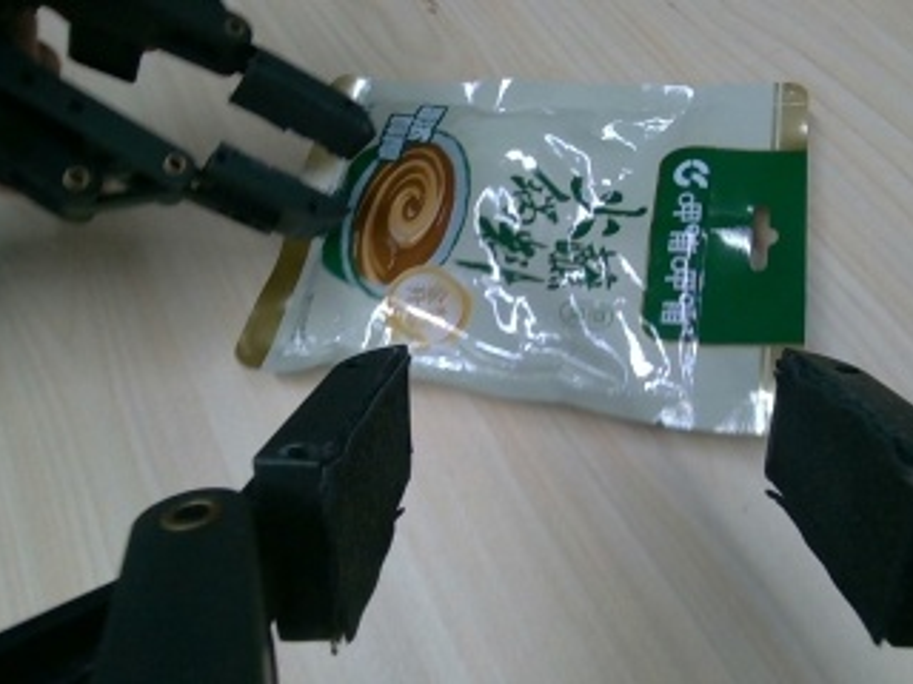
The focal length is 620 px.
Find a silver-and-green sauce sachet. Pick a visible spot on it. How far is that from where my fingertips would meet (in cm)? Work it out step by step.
Where the fingertips would meet: at (578, 377), depth ≈ 11.2 cm
Silver-and-green sauce sachet: at (554, 226), depth ≈ 21.5 cm
Forward = object depth - fingertip depth = 21.5 - 11.2 = 10.3 cm
Right of the fingertips ≈ 0.0 cm
Down from the fingertips ≈ -4.6 cm
Straight-line distance = √(forward² + right² + down²) = √(10.3² + 0.0² + (-4.6)²) = 11.3 cm
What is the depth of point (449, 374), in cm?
20.7
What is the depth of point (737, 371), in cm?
18.9
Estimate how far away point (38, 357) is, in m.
0.238
